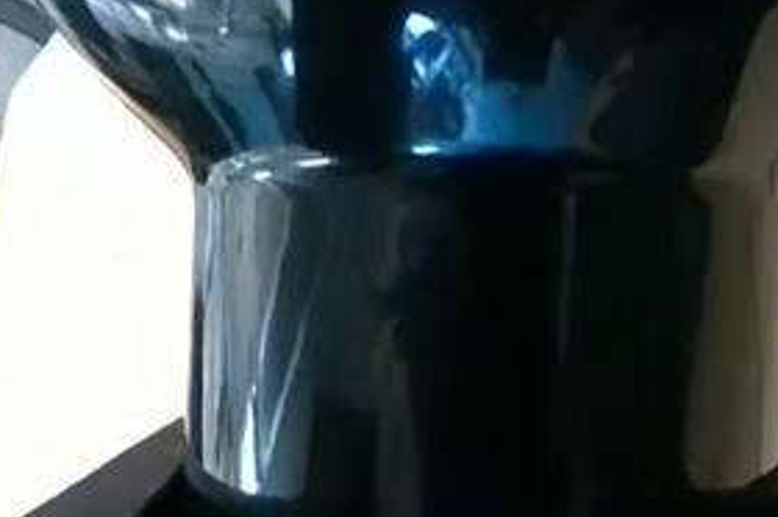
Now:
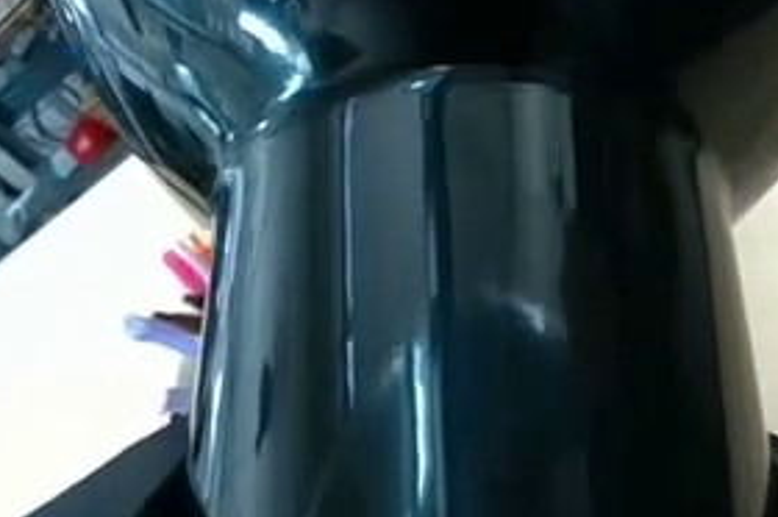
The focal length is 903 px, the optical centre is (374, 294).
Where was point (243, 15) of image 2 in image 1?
moved
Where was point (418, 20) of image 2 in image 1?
moved
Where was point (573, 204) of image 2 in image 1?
moved
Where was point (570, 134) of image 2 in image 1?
moved
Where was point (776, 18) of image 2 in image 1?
moved
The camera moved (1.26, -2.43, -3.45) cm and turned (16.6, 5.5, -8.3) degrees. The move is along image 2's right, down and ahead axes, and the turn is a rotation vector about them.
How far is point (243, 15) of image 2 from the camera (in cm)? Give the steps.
In image 1: it moved, so can't triangulate
Depth ≈ 7.9 cm
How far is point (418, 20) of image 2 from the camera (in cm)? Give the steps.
In image 1: it moved, so can't triangulate
Depth ≈ 7.5 cm
